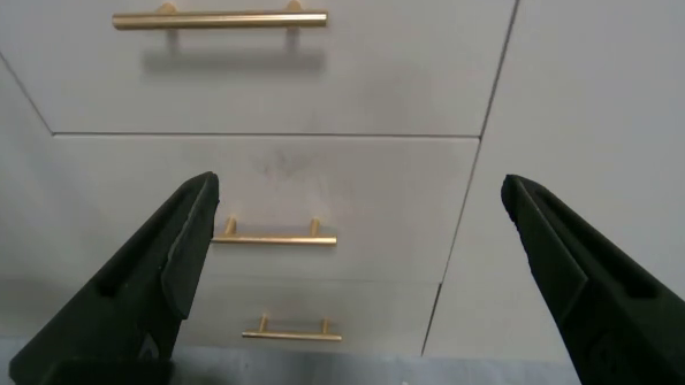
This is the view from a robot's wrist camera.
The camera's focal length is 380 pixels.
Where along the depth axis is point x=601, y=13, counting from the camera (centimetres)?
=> Looks like 29.8 centimetres.
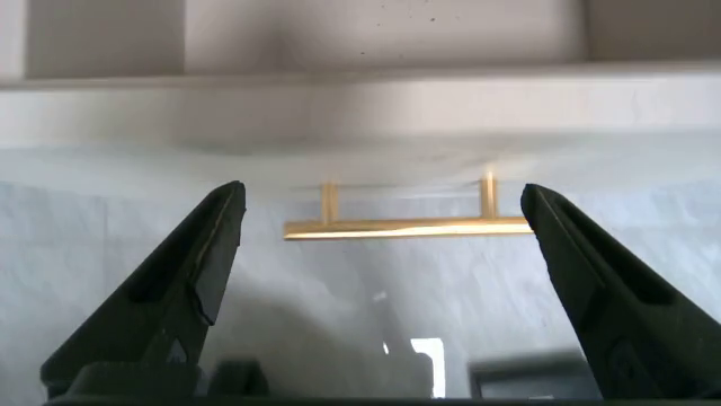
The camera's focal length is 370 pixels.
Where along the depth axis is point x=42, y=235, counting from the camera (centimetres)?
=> Looks like 72.2 centimetres.
